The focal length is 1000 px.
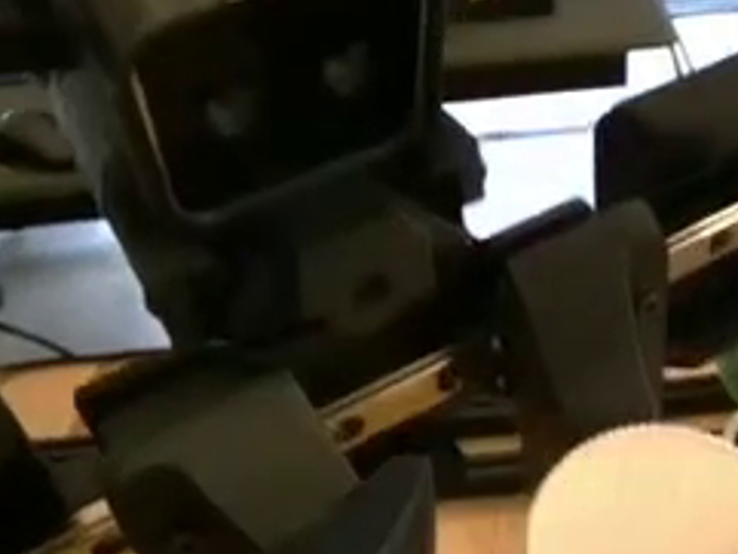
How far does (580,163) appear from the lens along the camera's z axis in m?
2.900

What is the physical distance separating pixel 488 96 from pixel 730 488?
841 mm

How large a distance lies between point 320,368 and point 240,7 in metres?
0.060

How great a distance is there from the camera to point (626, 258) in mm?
169

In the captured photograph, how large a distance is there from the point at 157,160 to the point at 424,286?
1.97 inches

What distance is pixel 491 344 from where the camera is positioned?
0.564 ft

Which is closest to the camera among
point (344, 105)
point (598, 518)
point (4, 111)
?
point (598, 518)

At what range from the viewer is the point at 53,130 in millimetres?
988

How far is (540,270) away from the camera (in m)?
0.162

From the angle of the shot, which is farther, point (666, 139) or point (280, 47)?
point (666, 139)

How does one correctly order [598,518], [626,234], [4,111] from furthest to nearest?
[4,111], [626,234], [598,518]

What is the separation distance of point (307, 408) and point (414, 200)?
44 mm

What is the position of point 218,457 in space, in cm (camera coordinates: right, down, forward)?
(-2.0, 2.6, 14.4)

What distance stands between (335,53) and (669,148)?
0.232 feet

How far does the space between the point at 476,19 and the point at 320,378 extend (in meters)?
0.821

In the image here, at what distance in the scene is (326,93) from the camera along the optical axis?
5.67 inches

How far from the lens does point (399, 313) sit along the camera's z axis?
166mm

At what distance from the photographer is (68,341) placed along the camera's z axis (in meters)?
2.487

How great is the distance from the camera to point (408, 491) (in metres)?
0.095

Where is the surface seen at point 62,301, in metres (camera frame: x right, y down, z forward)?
(-0.749, 0.066, 2.639)

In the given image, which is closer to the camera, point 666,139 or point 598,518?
point 598,518

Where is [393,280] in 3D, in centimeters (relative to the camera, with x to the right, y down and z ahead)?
(0.5, 0.1, 16.7)
